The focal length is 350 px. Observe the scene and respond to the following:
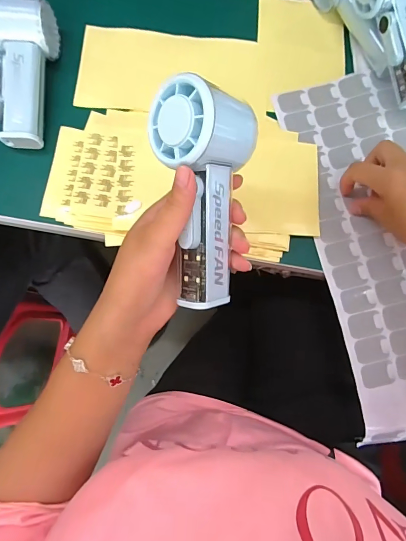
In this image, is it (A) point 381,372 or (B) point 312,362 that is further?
(B) point 312,362

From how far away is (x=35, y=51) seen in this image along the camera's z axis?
1.230 feet

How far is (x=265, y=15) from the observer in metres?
0.424

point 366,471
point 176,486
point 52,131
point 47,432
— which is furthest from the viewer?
point 366,471

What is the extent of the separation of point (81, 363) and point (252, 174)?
25.3 centimetres

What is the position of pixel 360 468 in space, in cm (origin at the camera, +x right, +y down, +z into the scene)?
(19.5, 24.6, 42.5)

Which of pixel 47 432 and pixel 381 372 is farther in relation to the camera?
pixel 381 372

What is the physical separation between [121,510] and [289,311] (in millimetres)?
361

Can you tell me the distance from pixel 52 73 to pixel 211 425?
445 millimetres

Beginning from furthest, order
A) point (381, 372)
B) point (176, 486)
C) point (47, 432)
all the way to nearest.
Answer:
point (381, 372)
point (47, 432)
point (176, 486)

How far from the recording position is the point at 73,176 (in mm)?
380

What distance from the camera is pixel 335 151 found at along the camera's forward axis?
394 millimetres

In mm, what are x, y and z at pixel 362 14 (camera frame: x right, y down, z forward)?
(172, -275, 372)

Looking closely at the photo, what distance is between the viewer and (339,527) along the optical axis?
21.0 cm

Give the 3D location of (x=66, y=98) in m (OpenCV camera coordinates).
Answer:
(-0.153, -0.193, 0.401)

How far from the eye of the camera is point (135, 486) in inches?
9.20

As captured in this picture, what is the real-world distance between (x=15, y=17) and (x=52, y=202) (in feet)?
0.612

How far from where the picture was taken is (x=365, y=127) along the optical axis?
1.288 ft

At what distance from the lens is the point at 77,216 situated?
374 millimetres

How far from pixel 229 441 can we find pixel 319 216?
26.4 centimetres

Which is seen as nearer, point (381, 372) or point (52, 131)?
point (381, 372)

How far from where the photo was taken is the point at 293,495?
23.1 centimetres

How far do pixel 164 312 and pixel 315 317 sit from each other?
30.5cm
